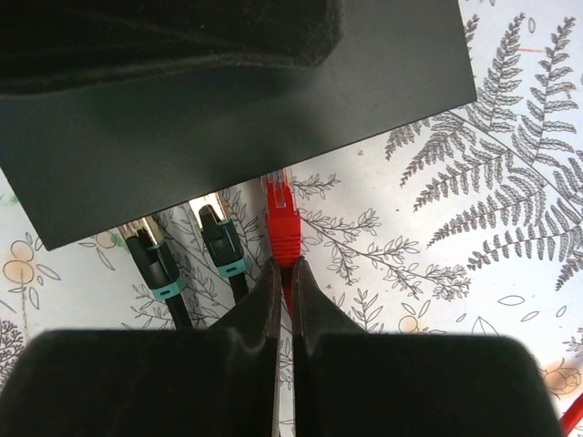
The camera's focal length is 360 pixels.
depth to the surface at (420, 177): 0.150 m.
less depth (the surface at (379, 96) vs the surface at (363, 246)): The surface at (379, 96).
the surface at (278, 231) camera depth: 0.136 m.
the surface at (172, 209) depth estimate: 0.149 m.
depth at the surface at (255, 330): 0.078 m.
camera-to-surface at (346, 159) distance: 0.147 m.
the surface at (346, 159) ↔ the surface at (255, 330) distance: 0.090 m.
